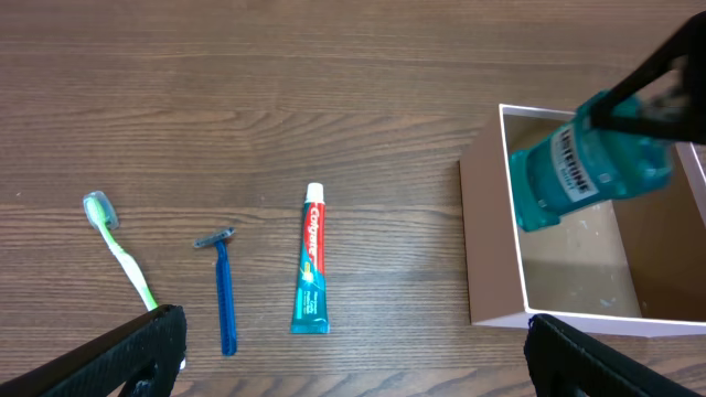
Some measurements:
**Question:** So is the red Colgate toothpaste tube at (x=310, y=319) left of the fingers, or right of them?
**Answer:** Left

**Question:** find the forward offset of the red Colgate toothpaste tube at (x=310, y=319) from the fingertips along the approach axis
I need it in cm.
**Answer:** 17.3 cm

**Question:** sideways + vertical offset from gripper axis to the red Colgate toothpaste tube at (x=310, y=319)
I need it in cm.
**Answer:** Left 3.9 cm, down 16.8 cm

